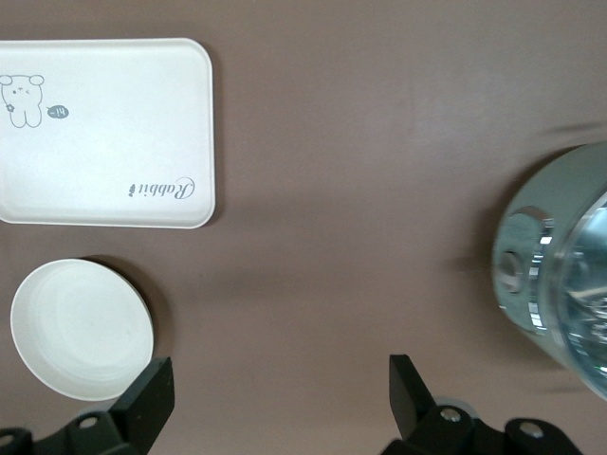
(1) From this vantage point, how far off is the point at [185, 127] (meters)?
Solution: Maybe 0.436 meters.
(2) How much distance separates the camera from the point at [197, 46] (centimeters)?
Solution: It's 41.4 centimeters away.
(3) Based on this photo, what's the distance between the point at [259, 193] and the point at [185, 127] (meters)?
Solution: Best guess: 0.118 meters.
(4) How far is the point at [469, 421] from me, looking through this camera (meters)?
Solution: I'd say 0.101 meters.
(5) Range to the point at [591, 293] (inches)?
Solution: 14.8 inches from the camera.
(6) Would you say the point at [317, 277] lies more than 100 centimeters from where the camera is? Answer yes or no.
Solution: no
